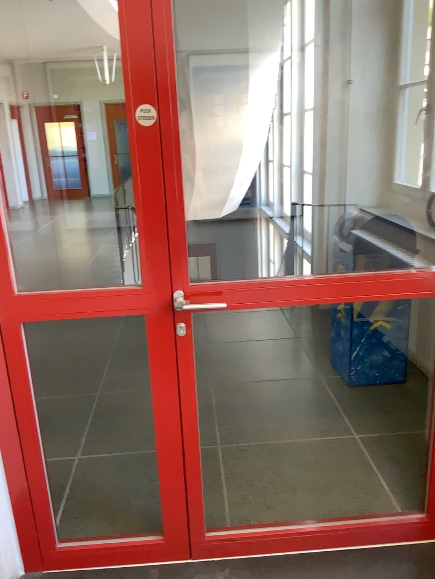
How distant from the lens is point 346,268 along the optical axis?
10.4ft

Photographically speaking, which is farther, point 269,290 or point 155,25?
point 269,290

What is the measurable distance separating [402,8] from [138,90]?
270cm

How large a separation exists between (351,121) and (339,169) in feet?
1.40

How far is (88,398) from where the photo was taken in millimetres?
3221

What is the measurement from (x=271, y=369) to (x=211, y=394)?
0.51m

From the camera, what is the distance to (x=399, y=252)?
2.91 metres

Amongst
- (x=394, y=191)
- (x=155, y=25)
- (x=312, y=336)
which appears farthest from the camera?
(x=312, y=336)

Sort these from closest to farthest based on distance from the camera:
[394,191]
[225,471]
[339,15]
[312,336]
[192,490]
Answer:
[192,490] < [225,471] < [394,191] < [312,336] < [339,15]

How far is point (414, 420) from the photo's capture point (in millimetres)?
2819

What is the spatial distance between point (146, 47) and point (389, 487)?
2.07 meters

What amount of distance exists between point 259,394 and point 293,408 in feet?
0.87

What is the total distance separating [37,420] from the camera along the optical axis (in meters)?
2.84

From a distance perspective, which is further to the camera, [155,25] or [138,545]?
[138,545]

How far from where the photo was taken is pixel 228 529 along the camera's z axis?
201cm

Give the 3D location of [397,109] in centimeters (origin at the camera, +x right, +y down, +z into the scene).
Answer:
(122, -123, 347)

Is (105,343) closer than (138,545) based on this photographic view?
No

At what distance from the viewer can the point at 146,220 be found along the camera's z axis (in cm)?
159

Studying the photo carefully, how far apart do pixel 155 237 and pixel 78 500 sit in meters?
1.39

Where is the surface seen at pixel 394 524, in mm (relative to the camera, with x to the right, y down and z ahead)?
(681, 902, 1985)

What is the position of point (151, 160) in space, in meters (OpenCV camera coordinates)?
(-0.20, -0.39, 1.52)

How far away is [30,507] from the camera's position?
1.87m

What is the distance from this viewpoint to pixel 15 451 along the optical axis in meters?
1.80
